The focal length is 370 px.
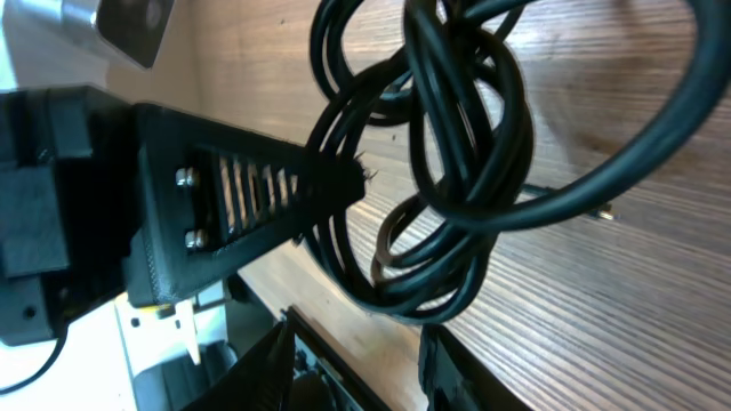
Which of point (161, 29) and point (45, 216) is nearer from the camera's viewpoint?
point (45, 216)

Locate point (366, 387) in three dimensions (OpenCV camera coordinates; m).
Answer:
(0.005, 0.210, 0.424)

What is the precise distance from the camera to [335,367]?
447 millimetres

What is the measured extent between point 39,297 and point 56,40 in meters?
0.082

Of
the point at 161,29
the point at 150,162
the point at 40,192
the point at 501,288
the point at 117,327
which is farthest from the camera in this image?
the point at 117,327

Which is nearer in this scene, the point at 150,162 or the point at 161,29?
the point at 150,162

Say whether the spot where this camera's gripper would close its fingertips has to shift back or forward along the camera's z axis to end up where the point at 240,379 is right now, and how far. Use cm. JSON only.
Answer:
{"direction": "back", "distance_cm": 3.1}

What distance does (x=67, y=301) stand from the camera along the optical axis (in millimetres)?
100

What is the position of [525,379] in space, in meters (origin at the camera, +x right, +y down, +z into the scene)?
(0.114, 0.121, 0.254)

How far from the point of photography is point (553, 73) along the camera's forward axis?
204mm

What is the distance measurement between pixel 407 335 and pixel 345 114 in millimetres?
268

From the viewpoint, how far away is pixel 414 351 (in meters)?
0.347

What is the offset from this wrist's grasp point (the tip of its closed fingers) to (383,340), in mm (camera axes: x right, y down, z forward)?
(23, 106, 289)

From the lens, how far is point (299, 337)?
49.3 centimetres

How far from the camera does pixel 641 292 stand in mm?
189

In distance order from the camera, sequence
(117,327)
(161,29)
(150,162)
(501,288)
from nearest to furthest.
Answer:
(150,162) < (161,29) < (501,288) < (117,327)

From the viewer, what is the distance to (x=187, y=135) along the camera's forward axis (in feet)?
0.389

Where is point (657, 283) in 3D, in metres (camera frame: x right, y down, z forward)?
(0.147, 0.039, 0.183)

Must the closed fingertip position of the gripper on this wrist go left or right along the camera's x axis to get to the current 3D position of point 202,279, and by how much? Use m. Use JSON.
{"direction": "left", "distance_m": 0.052}

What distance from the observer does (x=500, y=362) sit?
26.9 cm

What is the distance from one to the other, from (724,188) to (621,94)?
60 mm

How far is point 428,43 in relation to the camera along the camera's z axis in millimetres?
102

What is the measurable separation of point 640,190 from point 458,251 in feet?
0.432

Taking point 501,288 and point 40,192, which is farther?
point 501,288

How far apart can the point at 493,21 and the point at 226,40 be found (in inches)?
19.23

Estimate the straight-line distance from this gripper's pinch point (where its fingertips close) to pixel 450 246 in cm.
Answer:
3.9

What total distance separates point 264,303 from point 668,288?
60.2cm
